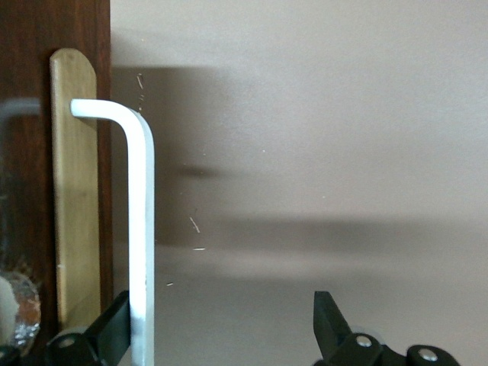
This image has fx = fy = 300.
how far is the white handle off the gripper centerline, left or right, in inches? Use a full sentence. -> For the fingers to line up with the white handle, the hand should shift 1.4 inches to the left.
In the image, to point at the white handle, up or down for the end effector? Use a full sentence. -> In the camera picture, the jaws need to travel toward the white handle by going up.
